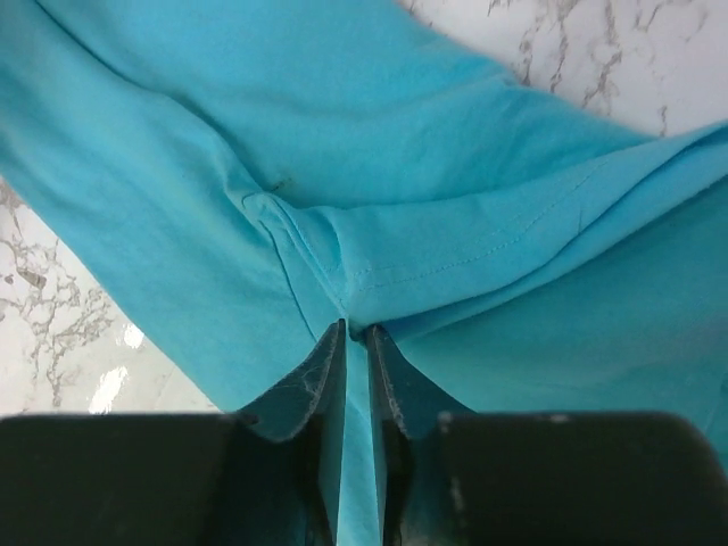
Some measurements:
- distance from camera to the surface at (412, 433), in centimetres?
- Depth: 6.2cm.
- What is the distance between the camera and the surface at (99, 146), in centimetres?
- Roughly 22.3cm.
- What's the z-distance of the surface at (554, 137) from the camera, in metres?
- About 0.144m from the camera.
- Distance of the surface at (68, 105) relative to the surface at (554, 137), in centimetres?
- Straight line: 23.1cm.
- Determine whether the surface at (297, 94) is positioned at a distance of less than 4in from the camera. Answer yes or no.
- No.
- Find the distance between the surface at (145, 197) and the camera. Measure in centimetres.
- About 21.7cm from the camera.
